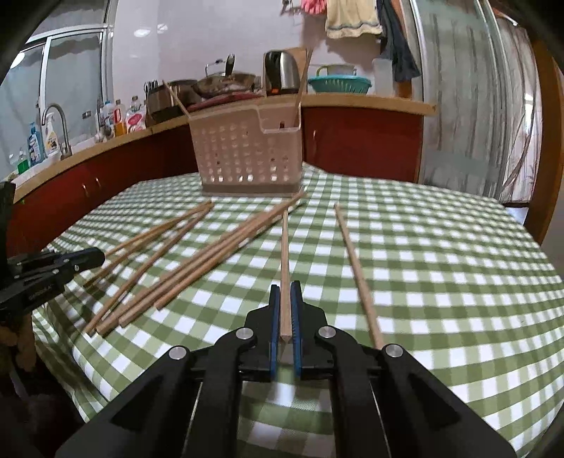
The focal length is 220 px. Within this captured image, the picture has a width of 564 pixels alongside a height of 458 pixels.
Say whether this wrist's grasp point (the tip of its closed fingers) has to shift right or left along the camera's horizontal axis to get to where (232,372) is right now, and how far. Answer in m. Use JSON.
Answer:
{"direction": "left", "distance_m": 0.017}

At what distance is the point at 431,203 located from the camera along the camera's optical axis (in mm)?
291

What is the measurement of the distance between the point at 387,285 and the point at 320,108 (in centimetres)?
59.0

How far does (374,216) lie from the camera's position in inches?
10.45

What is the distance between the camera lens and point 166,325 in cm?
14.4

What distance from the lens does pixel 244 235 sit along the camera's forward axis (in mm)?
238

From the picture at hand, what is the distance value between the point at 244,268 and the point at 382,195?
25.5cm

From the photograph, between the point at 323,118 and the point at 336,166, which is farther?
the point at 336,166

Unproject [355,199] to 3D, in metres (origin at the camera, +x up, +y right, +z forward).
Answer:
(0.058, 0.108, 0.313)

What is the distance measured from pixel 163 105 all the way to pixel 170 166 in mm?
356

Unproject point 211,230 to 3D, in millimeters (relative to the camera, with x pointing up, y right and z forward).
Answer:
(9, -92, 265)

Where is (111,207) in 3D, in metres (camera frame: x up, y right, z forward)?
(0.077, -0.436, 0.414)

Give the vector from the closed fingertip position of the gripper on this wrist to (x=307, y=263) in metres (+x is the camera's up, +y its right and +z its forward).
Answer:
(0.013, 0.021, 0.071)

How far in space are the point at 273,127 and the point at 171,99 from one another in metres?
0.91

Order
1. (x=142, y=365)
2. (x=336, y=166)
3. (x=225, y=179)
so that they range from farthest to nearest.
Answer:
(x=336, y=166), (x=225, y=179), (x=142, y=365)

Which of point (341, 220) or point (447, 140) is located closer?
point (341, 220)

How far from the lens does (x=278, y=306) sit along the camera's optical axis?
104 mm

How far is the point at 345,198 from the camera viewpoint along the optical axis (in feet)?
1.04

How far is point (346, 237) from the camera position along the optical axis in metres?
0.22

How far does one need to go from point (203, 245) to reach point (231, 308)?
10.5 centimetres

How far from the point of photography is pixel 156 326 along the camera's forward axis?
142 mm

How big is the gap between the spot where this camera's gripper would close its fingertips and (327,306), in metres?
0.04

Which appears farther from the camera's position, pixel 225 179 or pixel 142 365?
pixel 225 179

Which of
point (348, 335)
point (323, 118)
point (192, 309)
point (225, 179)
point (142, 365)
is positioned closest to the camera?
point (348, 335)

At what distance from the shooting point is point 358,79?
67.3cm

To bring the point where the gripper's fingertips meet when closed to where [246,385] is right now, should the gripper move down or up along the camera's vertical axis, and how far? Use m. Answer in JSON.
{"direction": "down", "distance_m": 0.051}

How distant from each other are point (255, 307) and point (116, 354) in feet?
0.41
